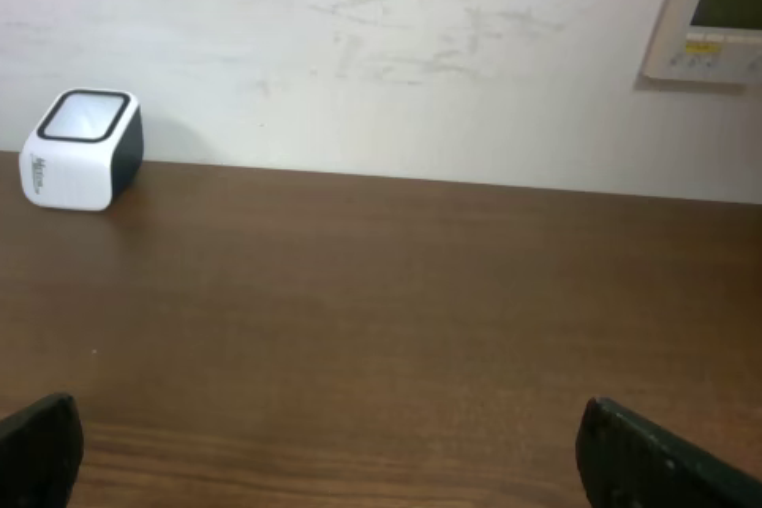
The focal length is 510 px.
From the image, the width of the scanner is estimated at 12 centimetres.
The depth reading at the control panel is 53 centimetres.
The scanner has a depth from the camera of 49 centimetres.
